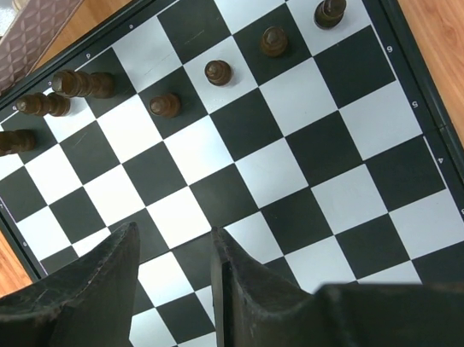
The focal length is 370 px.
Teleop check — nudging the hand 6cm forward, would it still be short of the board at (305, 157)?
[A] No
[B] Yes
Answer:
B
Does the extended centerline of the gripper come within 5cm of the board?
[A] Yes
[B] No
Answer:
B
